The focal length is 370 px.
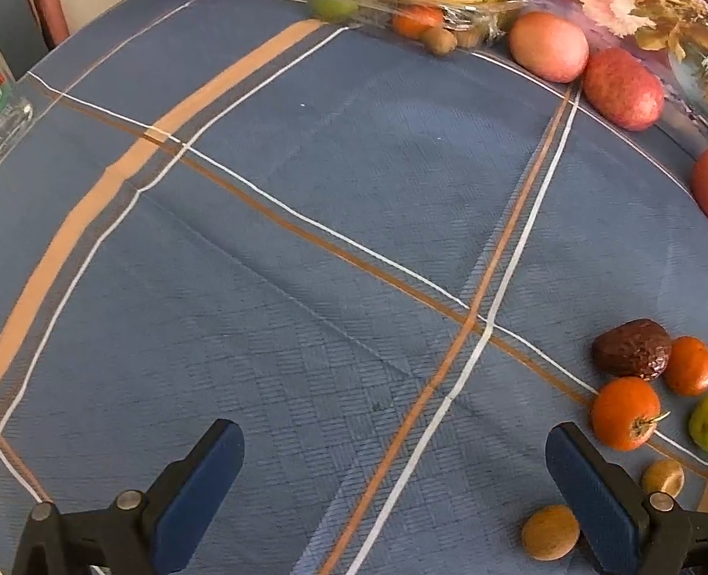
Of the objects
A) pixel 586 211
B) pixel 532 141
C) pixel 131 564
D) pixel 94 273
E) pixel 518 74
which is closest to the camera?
pixel 131 564

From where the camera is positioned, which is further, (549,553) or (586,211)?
(586,211)

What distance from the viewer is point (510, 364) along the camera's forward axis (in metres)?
0.154

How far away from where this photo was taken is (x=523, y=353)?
0.511 ft

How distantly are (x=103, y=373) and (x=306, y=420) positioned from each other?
0.105 m

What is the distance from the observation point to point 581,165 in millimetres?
205

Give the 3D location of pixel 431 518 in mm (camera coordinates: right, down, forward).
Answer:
(31, 96, 126)

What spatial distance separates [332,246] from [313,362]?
56 mm

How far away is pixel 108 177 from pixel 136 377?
0.443 feet

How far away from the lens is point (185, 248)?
171 millimetres

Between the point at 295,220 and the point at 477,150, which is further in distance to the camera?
the point at 477,150

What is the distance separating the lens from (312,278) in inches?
6.56

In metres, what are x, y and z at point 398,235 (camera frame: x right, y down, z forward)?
(0.022, -0.026, 0.177)

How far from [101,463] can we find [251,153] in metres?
0.182

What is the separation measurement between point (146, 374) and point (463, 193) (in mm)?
187

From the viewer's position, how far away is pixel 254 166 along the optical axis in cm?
19.2

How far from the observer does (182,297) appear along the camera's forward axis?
0.528 feet

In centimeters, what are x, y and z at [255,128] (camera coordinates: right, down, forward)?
(-6.2, -9.8, 20.5)

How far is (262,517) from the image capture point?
12.5cm

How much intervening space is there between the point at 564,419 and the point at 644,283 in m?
0.107

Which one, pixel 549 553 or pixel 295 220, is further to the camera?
pixel 295 220

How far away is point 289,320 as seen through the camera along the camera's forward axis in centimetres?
15.9

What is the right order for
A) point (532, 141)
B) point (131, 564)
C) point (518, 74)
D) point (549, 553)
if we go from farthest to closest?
point (518, 74) → point (532, 141) → point (549, 553) → point (131, 564)
